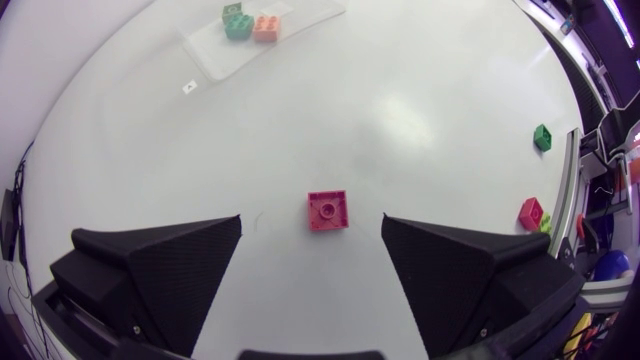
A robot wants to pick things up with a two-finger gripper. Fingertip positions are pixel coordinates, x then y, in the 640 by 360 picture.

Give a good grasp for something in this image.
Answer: [[251, 46], [282, 23]]

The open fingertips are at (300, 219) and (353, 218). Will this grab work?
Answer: Yes

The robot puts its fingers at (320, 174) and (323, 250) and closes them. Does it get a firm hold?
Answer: Yes

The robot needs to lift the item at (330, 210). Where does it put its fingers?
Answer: [[296, 214], [356, 209]]

